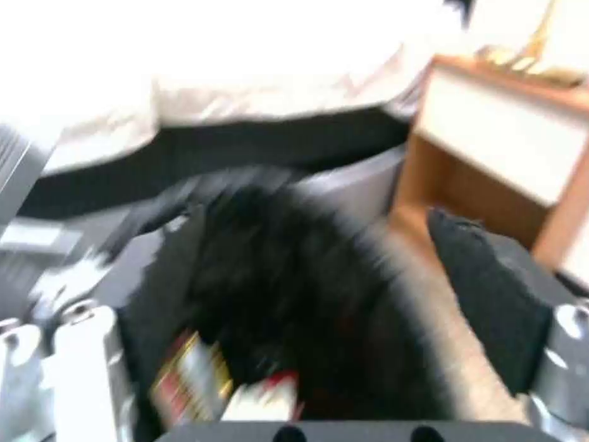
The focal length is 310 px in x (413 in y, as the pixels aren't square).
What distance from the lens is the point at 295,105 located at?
701 mm

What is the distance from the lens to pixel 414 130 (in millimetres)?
889

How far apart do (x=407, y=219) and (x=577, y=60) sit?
551 millimetres

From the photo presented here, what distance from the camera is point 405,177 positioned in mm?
976

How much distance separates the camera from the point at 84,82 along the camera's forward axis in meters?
0.434

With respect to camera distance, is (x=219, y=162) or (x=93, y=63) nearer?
(x=93, y=63)

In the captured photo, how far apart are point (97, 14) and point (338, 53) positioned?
455mm

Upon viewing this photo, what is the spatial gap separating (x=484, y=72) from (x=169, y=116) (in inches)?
27.85

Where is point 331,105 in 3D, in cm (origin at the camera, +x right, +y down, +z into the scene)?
(8.8, -20.8, 74.1)

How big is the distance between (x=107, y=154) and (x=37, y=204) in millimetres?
145

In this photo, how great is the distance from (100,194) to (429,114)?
0.799 metres

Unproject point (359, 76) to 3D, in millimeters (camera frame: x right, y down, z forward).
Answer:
(142, -238, 679)

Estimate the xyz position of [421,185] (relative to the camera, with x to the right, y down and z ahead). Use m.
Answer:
(0.419, -0.089, 1.014)

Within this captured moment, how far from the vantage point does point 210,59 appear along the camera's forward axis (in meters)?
0.550

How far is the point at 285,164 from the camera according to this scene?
786 millimetres

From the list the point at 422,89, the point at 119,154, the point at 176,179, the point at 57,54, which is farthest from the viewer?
the point at 422,89

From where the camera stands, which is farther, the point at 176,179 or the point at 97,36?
the point at 176,179

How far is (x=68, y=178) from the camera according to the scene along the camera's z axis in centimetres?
52.3

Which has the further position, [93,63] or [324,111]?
[324,111]

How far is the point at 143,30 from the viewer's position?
469 mm

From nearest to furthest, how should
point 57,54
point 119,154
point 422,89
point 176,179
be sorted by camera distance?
point 57,54, point 119,154, point 176,179, point 422,89

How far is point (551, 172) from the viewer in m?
0.650

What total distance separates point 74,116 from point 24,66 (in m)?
0.066
